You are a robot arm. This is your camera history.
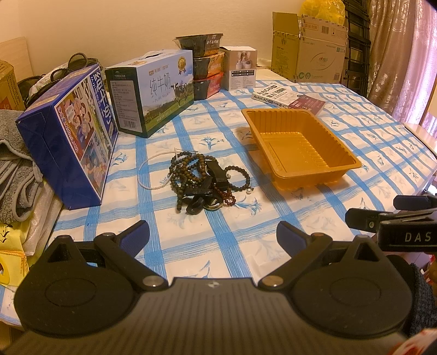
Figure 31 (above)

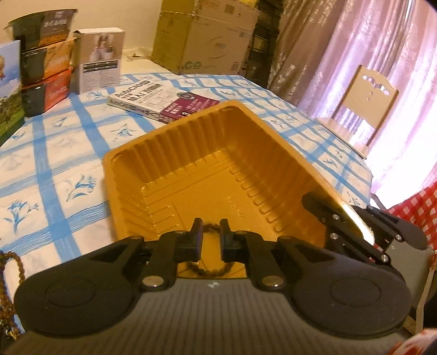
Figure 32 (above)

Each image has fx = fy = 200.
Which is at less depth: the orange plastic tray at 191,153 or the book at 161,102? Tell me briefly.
The orange plastic tray, it seems.
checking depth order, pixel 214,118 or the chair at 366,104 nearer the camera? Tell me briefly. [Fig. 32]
The closer one is pixel 214,118.
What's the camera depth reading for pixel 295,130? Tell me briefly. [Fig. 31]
Somewhere near 555 millimetres.
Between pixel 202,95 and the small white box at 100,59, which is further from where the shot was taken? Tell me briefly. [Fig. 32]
Pixel 202,95 is the more distant one.
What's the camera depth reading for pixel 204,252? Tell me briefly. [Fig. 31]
It's 293 millimetres away.
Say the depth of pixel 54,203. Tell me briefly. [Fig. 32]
Looks like 217 millimetres.
